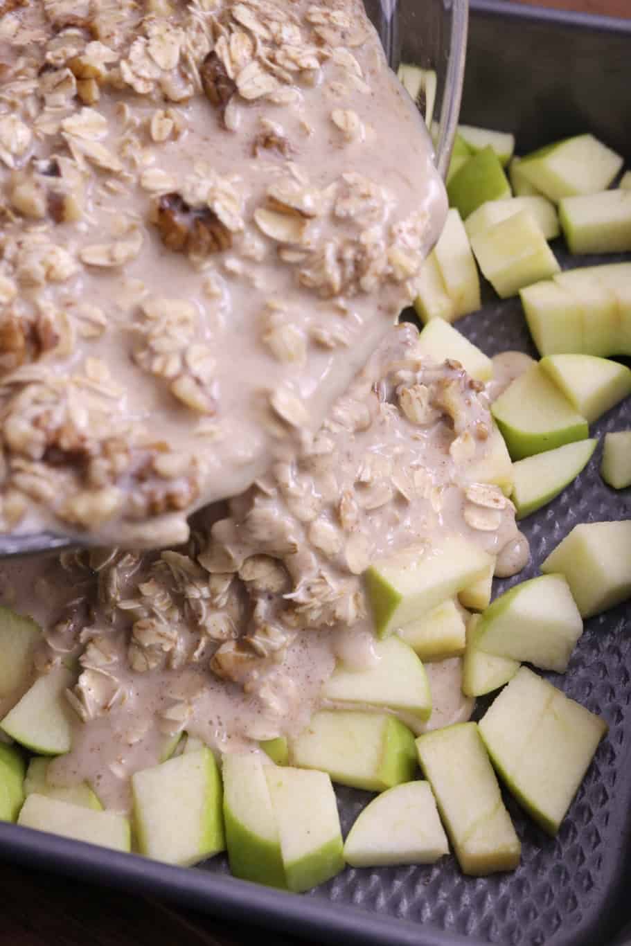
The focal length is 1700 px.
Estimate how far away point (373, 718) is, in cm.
33.9
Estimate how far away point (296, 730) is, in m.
0.340
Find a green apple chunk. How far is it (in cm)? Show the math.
Location: (540, 744)
Edges: (521, 667), (557, 830)
Apparent size = sqrt((557 - 521)^2 + (830 - 667)^2) = 167 px
Actual size: about 3.3 cm
Distance = focal length * actual size / apparent size = 1700 * 3.3 / 167 = 33.6 cm
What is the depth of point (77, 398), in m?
0.277
